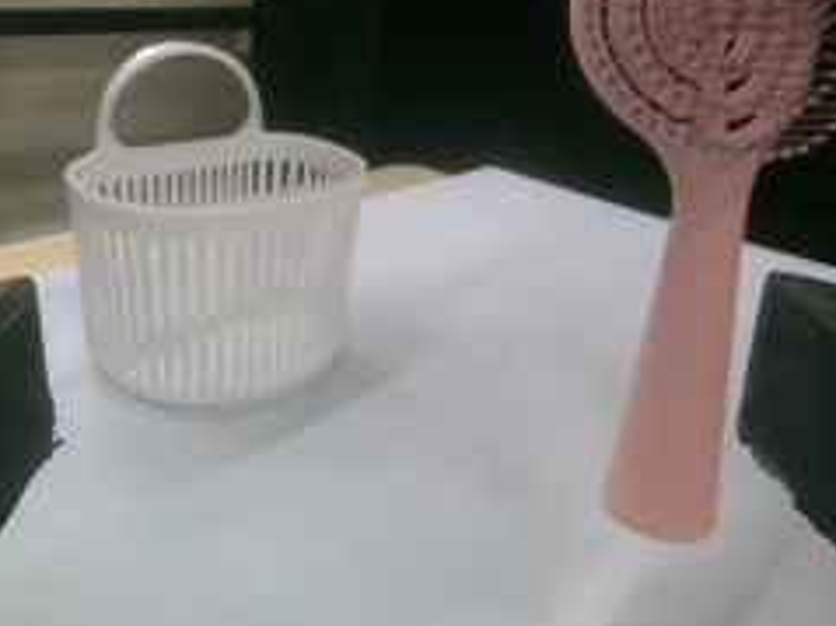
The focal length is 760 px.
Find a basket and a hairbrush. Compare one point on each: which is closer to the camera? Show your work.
Basket: pixel (218, 267), depth ≈ 29.4 cm
Hairbrush: pixel (697, 190), depth ≈ 20.2 cm
Comparison: 20.2 < 29.4
Closer: hairbrush
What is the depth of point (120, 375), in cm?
32.9
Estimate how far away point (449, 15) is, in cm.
144.3
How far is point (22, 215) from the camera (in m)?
1.583
